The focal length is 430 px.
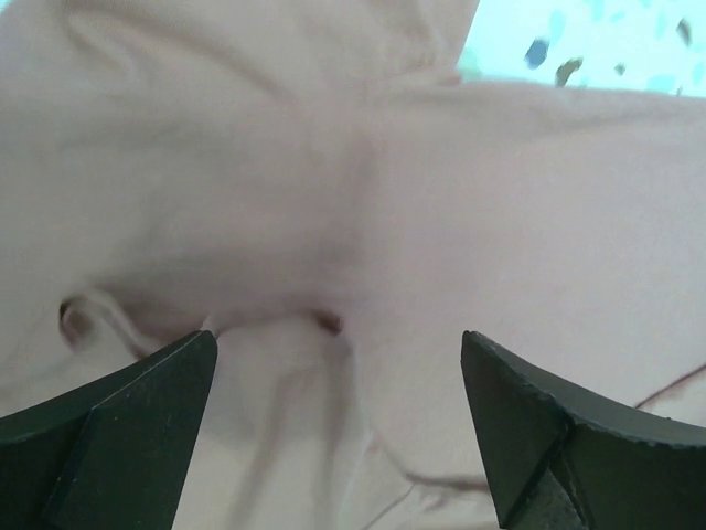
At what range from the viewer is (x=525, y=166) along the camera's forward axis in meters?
0.228

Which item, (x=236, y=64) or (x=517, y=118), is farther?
(x=517, y=118)

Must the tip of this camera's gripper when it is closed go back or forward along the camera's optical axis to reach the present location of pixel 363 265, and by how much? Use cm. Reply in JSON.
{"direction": "forward", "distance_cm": 6.1}

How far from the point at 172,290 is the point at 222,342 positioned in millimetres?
32

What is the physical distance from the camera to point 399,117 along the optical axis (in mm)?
199

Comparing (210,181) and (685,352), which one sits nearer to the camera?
(210,181)

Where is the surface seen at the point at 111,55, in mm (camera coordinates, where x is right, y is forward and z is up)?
(-92, 157, 79)

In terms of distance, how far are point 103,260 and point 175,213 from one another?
0.111ft

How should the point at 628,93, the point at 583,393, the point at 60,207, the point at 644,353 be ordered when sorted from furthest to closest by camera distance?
the point at 644,353
the point at 628,93
the point at 60,207
the point at 583,393

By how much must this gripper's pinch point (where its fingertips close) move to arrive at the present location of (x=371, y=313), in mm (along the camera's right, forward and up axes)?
(14, 69, 2)

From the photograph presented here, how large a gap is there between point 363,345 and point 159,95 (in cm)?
14.3

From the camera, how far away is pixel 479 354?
0.418 ft

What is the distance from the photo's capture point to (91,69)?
15.6cm

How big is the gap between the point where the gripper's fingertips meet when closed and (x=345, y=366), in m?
0.074

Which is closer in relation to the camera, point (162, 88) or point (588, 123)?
point (162, 88)

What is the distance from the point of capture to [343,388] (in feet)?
0.725

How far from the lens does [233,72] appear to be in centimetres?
17.2

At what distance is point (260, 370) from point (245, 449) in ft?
0.139

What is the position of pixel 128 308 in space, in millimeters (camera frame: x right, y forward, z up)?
(-97, 178, -17)

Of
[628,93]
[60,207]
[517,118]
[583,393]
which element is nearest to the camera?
[583,393]

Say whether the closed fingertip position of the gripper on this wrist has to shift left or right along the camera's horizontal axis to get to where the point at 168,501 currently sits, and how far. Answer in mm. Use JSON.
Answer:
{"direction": "left", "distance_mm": 42}

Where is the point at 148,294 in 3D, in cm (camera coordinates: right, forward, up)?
(-8.9, 18.0, -1.1)

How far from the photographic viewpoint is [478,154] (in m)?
0.217

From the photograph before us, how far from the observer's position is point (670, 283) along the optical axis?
11.35 inches

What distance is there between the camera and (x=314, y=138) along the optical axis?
18.9 centimetres

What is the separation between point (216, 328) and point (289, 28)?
132 mm

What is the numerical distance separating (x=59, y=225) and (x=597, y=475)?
187 mm
